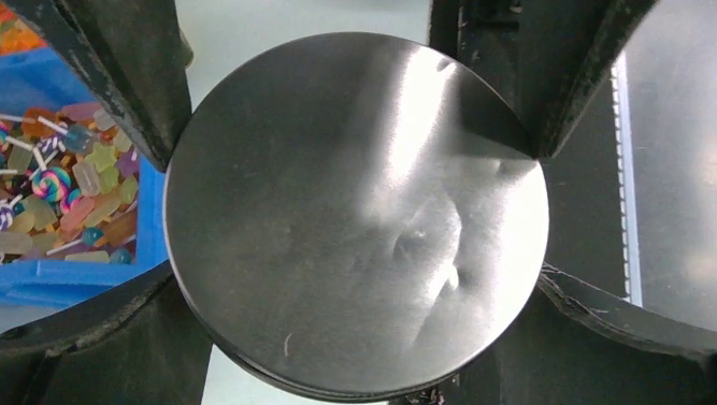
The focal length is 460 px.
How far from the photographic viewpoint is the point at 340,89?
104mm

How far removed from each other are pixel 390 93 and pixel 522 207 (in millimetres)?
38

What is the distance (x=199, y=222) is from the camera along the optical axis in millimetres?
93

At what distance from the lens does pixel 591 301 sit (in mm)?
88

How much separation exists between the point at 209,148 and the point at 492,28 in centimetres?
34.4

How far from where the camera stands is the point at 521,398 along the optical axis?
0.337 ft

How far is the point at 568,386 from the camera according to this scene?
78mm

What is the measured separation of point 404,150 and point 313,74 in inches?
1.09

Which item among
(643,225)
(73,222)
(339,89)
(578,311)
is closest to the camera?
(578,311)

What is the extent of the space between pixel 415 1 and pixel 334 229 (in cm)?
36.3

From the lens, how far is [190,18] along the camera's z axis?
42.8 cm

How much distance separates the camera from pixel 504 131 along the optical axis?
103mm

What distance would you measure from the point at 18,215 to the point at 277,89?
0.32 metres

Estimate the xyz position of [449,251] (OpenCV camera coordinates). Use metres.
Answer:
(0.018, 0.010, 0.093)

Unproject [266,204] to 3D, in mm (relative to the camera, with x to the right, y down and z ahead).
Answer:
(-19, 0, 95)

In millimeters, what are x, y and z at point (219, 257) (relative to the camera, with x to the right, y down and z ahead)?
(-27, 11, 91)

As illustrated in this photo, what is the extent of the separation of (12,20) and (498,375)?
53.5 cm

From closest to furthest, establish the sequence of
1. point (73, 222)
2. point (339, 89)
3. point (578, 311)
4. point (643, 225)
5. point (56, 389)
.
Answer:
point (56, 389) < point (578, 311) < point (339, 89) < point (643, 225) < point (73, 222)

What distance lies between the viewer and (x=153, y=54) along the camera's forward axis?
0.296 ft

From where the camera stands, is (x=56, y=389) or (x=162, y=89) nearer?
(x=56, y=389)

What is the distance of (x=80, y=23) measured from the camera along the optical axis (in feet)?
0.23

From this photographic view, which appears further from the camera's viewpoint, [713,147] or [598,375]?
[713,147]
